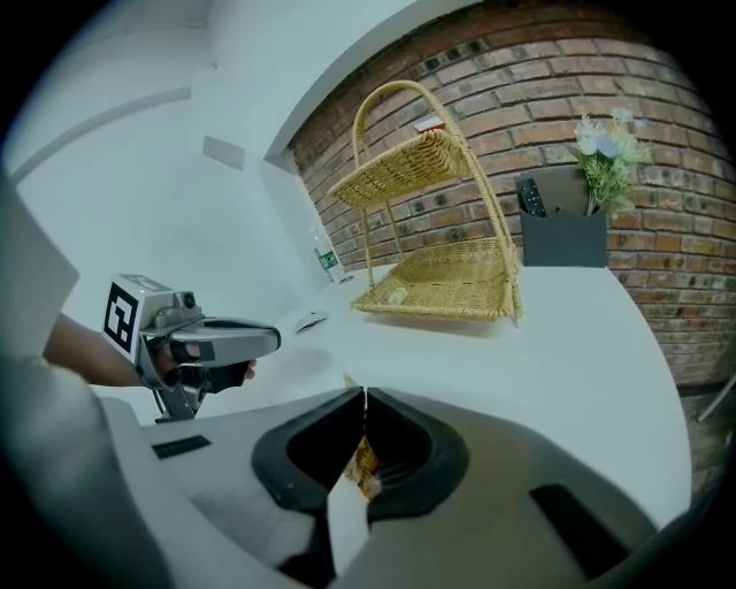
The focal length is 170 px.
(1) Which object, the spot at pixel (399, 379) or the spot at pixel (357, 344), has more distance to the camera?
Solution: the spot at pixel (357, 344)
(2) farther from camera: the spot at pixel (397, 209) than the spot at pixel (462, 197)? Write 1 for yes and 0 for no.
Solution: 1
(3) Determine whether the spot at pixel (378, 230) is positioned at a distance of less than 90 centimetres from the camera. Write 1 for yes and 0 for no.
Solution: 1
(4) Checking: how far is the spot at pixel (462, 197) from the spot at pixel (357, 344)? No need to be exact. Spell it out.
Solution: fifty-one centimetres
(5) Compare the depth of the spot at pixel (290, 237) and the spot at pixel (346, 162); which is closer to the camera?
Solution: the spot at pixel (346, 162)
